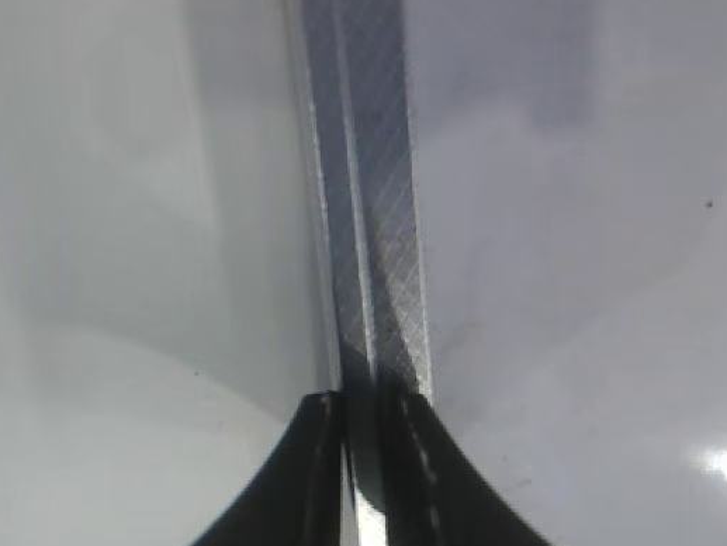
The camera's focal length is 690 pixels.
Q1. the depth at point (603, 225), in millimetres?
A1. 123 mm.

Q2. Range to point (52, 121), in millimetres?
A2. 105 mm.

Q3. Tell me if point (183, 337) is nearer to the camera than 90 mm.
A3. Nope.

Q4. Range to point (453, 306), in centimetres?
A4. 12.1 cm.

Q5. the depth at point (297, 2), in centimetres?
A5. 10.4 cm.

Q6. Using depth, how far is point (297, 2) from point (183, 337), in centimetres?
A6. 5.7 cm.

